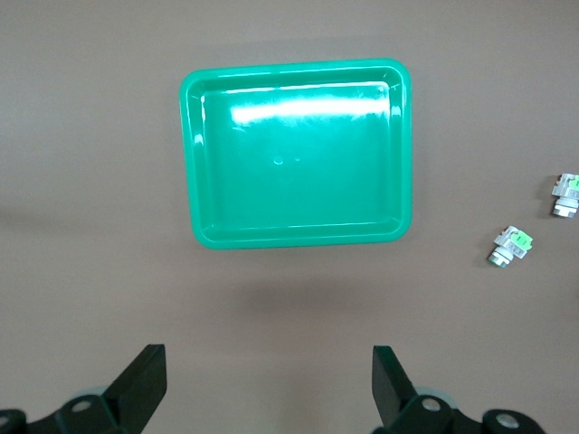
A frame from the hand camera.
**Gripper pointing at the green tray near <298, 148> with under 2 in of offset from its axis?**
No

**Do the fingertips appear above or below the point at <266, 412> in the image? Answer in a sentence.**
In the image, the fingertips are above the point at <266, 412>.

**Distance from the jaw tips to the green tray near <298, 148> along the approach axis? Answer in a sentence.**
Only counting the approach direction, the green tray near <298, 148> is forward of the fingertip plane by 388 mm.

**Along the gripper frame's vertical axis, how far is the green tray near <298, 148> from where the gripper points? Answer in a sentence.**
The gripper's vertical error to the green tray near <298, 148>, expressed in its own frame, is 140 mm up.

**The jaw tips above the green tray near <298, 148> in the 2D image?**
No.

